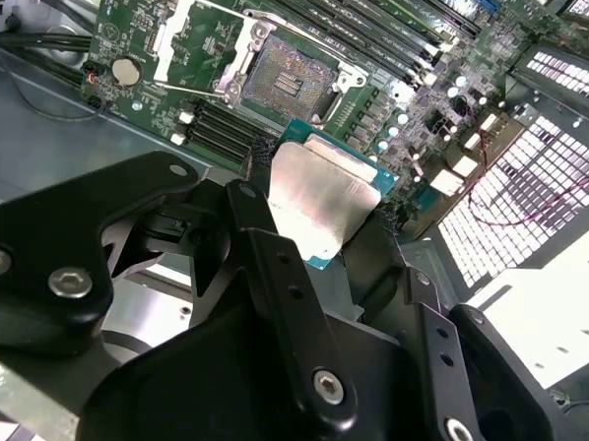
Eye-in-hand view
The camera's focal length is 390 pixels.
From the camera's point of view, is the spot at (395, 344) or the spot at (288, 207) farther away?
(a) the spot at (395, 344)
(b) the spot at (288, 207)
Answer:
(b) the spot at (288, 207)
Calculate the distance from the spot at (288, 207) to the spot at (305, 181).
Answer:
1.2 centimeters
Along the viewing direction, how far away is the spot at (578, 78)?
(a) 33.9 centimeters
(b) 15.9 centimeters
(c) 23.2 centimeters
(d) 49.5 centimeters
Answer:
(c) 23.2 centimeters
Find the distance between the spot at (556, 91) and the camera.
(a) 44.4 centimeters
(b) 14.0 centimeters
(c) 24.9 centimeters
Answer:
(c) 24.9 centimeters
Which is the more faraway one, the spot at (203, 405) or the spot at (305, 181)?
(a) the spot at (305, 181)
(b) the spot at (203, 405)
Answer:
(a) the spot at (305, 181)
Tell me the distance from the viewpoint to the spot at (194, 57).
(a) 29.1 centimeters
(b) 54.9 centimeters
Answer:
(a) 29.1 centimeters
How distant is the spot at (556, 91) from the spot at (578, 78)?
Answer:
1.7 centimeters
